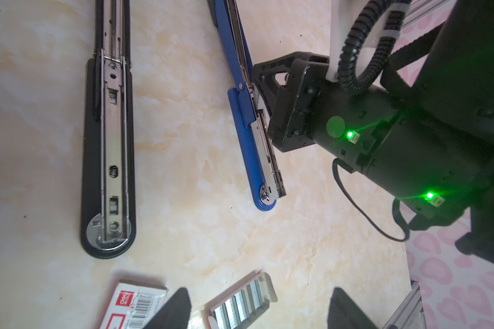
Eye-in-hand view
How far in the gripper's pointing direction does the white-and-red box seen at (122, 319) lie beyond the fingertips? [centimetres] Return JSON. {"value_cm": 4}
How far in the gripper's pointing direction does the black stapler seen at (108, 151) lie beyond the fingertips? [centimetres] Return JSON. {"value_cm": 8}
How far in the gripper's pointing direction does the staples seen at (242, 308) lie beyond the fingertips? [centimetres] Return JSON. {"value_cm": 9}
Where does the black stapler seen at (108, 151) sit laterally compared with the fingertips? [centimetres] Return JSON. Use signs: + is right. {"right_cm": -11}
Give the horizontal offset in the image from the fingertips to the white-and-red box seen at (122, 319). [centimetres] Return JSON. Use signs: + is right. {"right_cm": -10}
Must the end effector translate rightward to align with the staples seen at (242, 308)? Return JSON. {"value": false}
